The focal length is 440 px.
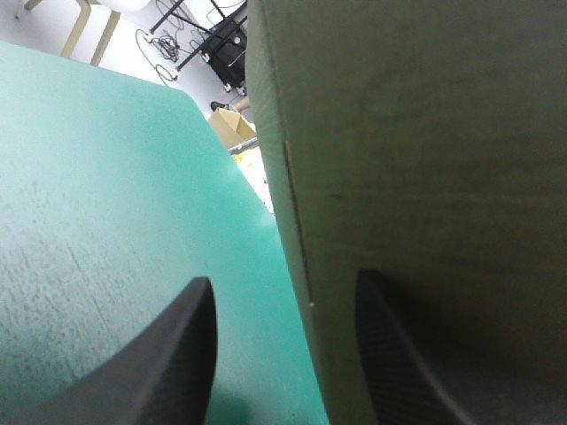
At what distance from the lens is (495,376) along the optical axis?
6.8 centimetres

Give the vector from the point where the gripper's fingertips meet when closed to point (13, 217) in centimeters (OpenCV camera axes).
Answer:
(-23.7, -0.8, 27.1)

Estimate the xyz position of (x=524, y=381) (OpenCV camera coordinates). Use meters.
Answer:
(0.037, 0.029, 0.067)

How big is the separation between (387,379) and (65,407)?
6.1 centimetres

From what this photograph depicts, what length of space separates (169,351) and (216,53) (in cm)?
404.8

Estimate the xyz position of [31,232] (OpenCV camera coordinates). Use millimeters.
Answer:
(-223, 37, 397)

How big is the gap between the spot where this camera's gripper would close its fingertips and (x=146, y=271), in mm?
381

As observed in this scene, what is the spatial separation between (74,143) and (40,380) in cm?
28.0

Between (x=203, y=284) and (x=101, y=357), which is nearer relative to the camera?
(x=203, y=284)

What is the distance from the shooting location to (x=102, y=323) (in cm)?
39.7

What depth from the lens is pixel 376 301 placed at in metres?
0.10

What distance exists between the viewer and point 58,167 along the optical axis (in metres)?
0.47

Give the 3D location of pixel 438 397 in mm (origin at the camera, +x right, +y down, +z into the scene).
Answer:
(22, 29, 63)

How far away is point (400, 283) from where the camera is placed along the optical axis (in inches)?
4.19

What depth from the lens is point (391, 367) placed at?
8.9 cm

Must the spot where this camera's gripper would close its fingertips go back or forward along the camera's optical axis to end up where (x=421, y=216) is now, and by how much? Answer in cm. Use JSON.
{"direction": "back", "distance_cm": 2.5}

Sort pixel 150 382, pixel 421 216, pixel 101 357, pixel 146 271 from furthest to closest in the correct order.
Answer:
pixel 146 271
pixel 101 357
pixel 421 216
pixel 150 382

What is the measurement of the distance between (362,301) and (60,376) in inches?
12.60

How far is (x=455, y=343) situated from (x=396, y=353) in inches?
0.43

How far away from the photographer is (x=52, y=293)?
1.243 ft

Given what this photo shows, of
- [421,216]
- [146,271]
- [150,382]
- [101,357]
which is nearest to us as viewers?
[150,382]

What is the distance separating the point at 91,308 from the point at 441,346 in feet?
1.26

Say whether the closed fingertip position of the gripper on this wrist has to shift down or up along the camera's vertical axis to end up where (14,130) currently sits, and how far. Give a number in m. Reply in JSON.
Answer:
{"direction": "up", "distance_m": 0.094}

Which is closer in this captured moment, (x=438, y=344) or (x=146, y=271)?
(x=438, y=344)

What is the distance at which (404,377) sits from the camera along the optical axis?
80 mm

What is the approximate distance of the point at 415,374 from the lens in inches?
2.86
